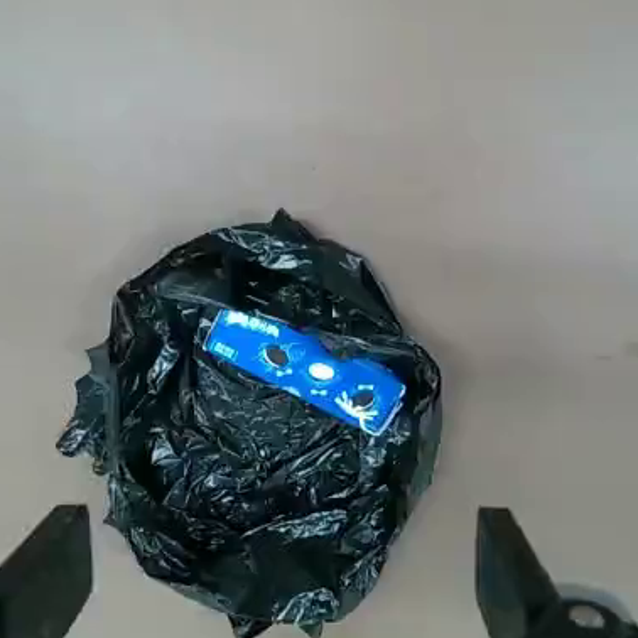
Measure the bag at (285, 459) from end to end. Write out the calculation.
True size ≈ 36.1 cm
Edge pixels: (147, 268), (374, 583)
Size in pixels = √((374 - 147)² + (583 - 268)²) = 388 px
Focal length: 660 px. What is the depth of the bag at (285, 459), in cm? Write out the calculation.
Distance = focal length × true size / size in pixels = 660 × 36.1 / 388 = 61.4 cm
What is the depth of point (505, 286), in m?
0.62
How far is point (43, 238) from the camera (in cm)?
60.9
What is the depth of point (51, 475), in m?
0.66
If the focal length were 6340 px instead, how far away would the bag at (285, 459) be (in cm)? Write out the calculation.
Distance = focal length × true size / size in pixels = 6340 × 36.1 / 388 = 589.9 cm
